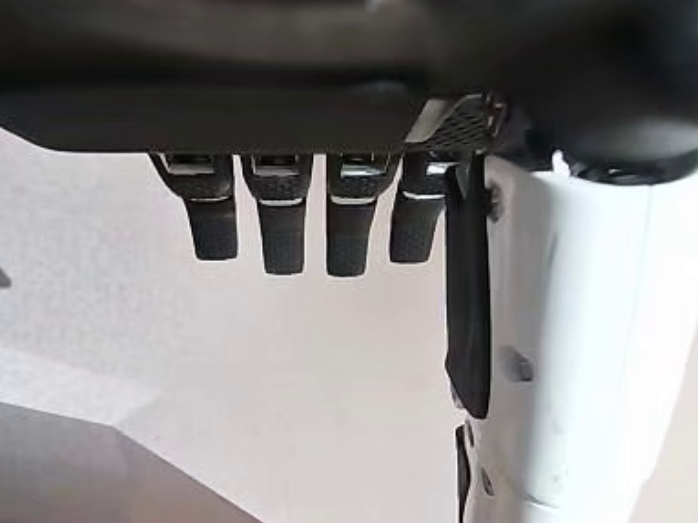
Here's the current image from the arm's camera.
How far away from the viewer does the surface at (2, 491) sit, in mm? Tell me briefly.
Approximately 323 millimetres.

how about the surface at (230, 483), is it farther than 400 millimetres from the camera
yes

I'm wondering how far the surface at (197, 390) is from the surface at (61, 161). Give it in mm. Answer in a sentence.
It's about 339 millimetres.

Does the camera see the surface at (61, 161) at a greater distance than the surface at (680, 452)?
no

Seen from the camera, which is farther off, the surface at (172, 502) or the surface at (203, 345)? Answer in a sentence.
The surface at (203, 345) is deeper.

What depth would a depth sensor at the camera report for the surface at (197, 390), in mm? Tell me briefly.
Roughly 801 millimetres from the viewpoint.

